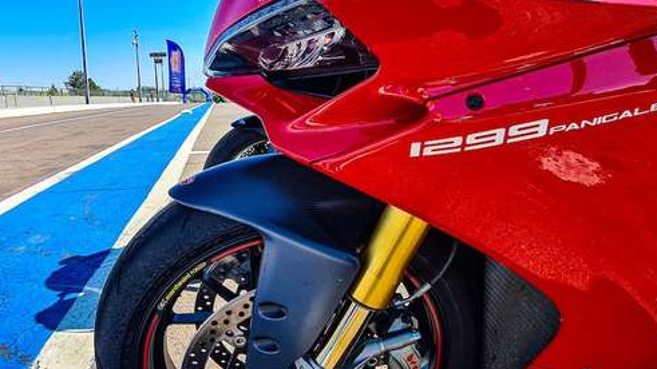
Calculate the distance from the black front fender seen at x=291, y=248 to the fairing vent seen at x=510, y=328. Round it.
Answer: 33 centimeters.
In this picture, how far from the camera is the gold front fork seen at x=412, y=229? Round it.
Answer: 63 centimeters.
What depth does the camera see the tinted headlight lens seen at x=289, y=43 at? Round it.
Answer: 66 centimeters.
